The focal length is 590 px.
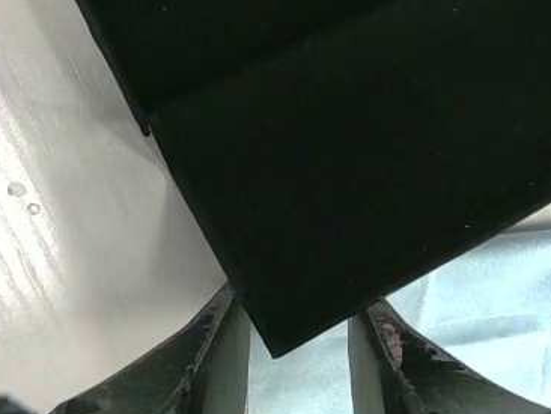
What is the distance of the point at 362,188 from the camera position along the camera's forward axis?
0.126 metres

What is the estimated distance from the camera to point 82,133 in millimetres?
133

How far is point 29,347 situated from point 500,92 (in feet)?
0.404

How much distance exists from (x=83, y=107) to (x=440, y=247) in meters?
0.082

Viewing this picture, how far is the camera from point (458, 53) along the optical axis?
0.132m

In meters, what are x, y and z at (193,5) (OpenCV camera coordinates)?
(-0.017, -0.041, 0.122)

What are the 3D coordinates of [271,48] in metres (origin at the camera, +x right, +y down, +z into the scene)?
(-0.001, -0.034, 0.126)

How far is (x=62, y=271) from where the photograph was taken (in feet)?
0.451

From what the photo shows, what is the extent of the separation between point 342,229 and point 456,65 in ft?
0.152

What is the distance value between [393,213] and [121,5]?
7.0 centimetres

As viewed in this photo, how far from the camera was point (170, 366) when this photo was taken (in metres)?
0.090

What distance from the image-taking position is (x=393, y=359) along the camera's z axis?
3.56 inches

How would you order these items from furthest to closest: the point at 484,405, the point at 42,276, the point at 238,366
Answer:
1. the point at 42,276
2. the point at 238,366
3. the point at 484,405

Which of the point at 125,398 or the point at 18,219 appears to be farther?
the point at 18,219

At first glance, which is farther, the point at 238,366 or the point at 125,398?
the point at 238,366

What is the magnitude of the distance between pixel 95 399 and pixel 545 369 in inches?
6.24

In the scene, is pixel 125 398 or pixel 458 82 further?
pixel 458 82

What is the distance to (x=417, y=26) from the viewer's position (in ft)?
0.431

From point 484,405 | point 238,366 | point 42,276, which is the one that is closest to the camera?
point 484,405

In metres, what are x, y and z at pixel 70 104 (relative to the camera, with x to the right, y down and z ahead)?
(-0.045, -0.022, 0.131)

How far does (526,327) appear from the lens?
7.08 inches

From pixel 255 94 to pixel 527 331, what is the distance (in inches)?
4.65

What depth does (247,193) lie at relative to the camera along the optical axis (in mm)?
128
